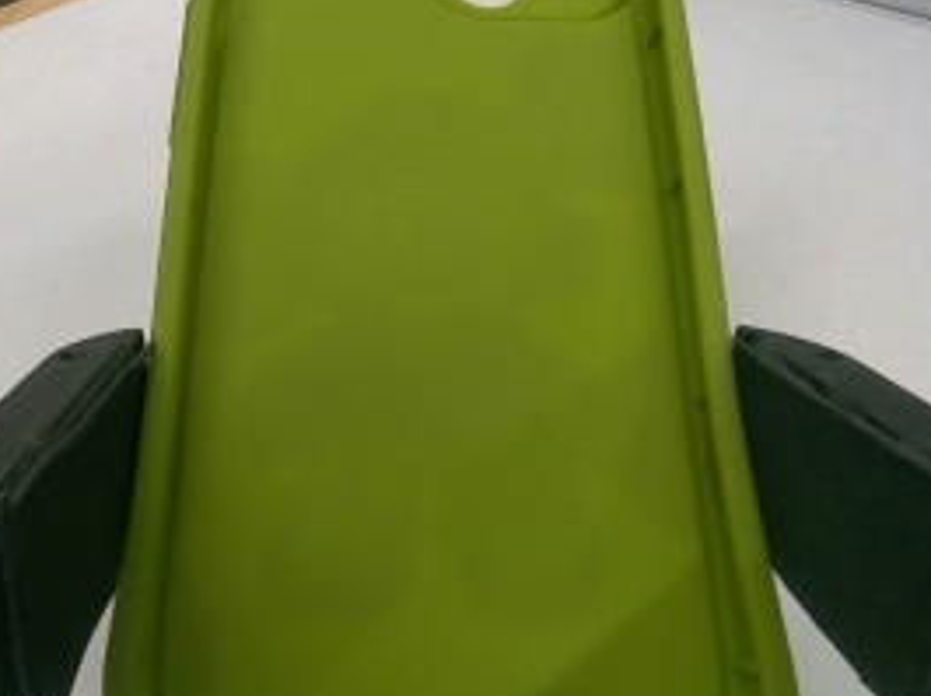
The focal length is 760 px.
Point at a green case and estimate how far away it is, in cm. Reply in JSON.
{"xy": [449, 564], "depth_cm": 8.5}
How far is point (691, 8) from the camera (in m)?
0.292
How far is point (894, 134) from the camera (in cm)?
22.1
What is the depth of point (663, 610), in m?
0.083
